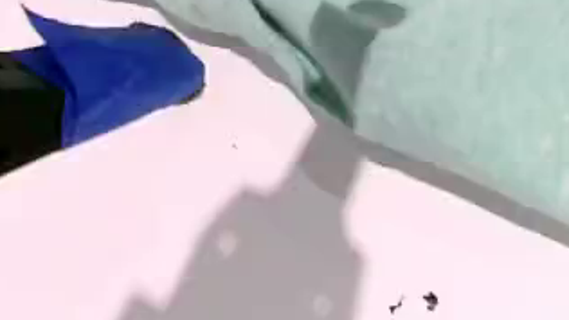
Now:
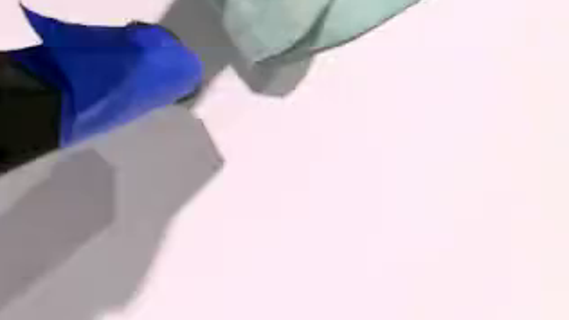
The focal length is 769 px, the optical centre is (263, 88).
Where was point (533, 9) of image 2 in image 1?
out of view
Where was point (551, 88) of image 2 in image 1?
out of view
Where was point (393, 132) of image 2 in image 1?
out of view
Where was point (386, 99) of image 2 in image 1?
out of view
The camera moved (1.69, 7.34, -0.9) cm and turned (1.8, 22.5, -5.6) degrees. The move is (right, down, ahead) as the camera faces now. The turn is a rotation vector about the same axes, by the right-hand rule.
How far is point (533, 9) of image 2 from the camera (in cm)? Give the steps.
Same point in image 1: out of view, so can't triangulate
Depth ≈ 13.9 cm
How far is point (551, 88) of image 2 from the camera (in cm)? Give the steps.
Same point in image 1: out of view, so can't triangulate
Depth ≈ 13.5 cm
